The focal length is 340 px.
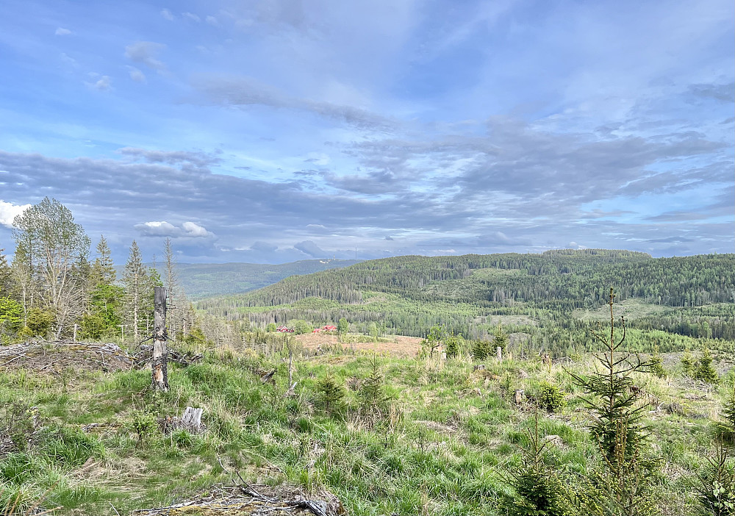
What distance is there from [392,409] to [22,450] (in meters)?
6.51

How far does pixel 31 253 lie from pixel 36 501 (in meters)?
38.6

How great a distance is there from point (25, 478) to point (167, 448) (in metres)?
1.86

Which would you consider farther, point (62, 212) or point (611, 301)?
point (62, 212)

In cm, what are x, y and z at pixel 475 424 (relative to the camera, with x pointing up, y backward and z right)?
(-396, -802, 256)

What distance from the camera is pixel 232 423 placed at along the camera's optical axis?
23.0 feet

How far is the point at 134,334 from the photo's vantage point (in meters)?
32.7

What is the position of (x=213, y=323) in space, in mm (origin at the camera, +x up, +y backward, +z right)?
(-11471, -58812, -26852)

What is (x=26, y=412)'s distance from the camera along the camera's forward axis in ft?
20.9

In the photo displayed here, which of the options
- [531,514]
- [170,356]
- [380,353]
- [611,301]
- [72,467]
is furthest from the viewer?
[380,353]

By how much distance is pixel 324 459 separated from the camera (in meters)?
5.53

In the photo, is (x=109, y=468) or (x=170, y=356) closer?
(x=109, y=468)

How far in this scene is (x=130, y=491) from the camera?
4449mm

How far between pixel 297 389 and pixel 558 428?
6803 millimetres

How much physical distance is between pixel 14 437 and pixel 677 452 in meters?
11.3

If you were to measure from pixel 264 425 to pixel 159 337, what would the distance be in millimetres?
3909

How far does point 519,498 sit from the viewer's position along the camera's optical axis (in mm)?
3338

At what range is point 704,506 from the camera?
3285 millimetres

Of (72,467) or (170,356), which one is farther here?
(170,356)

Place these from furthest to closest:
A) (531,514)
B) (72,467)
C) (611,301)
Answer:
(72,467)
(611,301)
(531,514)

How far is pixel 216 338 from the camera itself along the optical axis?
171 ft

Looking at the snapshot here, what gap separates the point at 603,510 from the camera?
2980 mm

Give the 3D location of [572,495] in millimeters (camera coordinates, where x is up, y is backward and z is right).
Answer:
(-2236, -3182, 1938)
